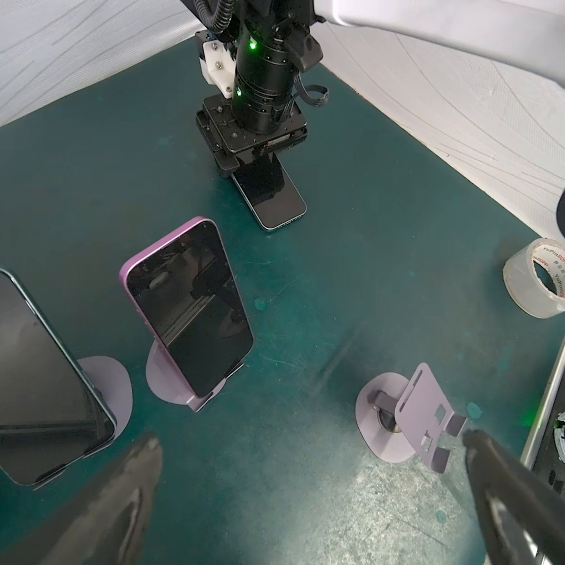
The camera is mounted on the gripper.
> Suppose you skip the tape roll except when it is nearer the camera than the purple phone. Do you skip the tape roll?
yes
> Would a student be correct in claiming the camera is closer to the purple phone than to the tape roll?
yes
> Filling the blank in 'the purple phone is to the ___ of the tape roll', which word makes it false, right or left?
right
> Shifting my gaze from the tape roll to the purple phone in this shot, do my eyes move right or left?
left
